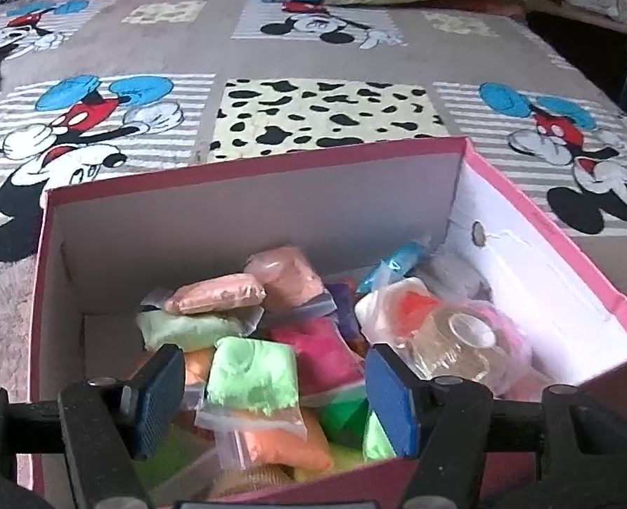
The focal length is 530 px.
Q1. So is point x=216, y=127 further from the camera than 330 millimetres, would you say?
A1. yes

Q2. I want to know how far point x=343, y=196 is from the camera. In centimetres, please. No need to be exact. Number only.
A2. 34

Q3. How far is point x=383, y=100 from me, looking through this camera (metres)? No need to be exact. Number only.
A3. 0.62

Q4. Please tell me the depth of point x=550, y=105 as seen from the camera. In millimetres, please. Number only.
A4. 663

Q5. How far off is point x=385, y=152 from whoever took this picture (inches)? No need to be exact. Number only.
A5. 13

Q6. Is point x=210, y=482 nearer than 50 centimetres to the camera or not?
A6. yes

